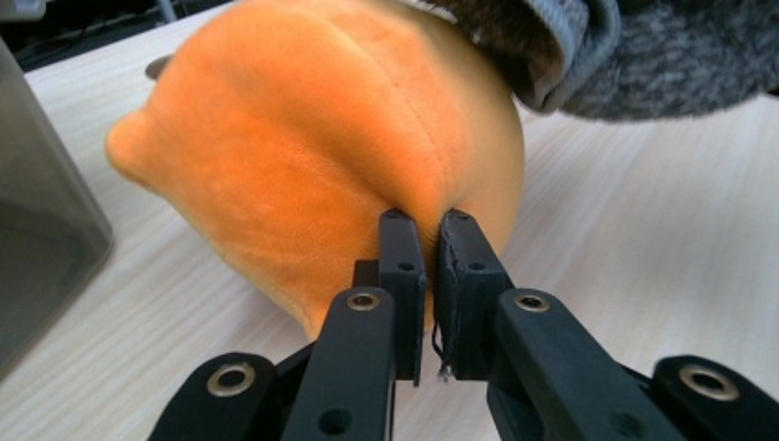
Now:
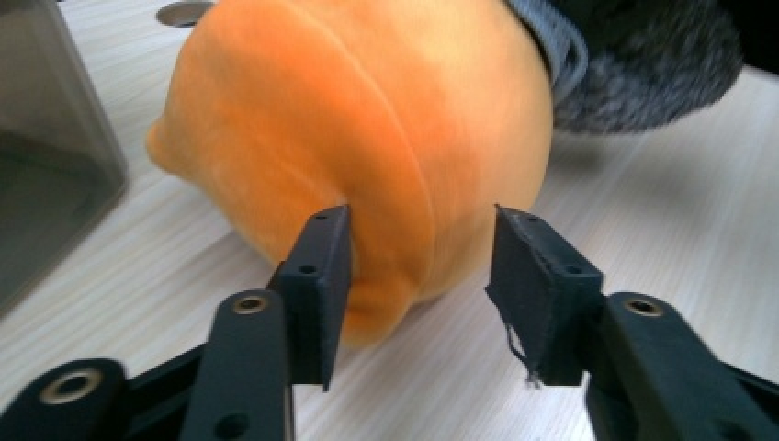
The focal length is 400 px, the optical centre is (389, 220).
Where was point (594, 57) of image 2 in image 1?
moved
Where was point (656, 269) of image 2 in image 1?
[648, 304]
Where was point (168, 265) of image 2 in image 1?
[150, 330]
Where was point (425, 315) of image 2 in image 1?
hidden
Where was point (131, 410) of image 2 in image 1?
on the gripper
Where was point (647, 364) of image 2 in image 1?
on the gripper
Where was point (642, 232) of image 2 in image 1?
[631, 264]
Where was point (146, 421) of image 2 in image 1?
on the gripper
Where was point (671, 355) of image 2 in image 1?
on the gripper
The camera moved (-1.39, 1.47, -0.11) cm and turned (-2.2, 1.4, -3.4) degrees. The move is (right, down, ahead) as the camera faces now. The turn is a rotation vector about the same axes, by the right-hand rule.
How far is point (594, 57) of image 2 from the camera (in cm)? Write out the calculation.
Match in image 1: it moved, so can't triangulate
Depth by eye ≈ 15.3 cm
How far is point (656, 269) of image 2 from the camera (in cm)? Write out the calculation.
Match in image 1: (648, 304)
Lens distortion: small
With the camera's turn undone = (648, 304) rotated by (2.2, -1.4, 3.4) degrees = (628, 301)
Parallax in y = 301 − 269 = 32 px
Pixels from centre = 301 − 220 = 81 px
Depth = (focal length × move down − pixels from centre × move ahead) / parallax = (400 × 1.47 − 81 × (-0.11)) / 32 = (588 − (-8.91)) / 32 = 596.91 / 32 = 18.7 cm
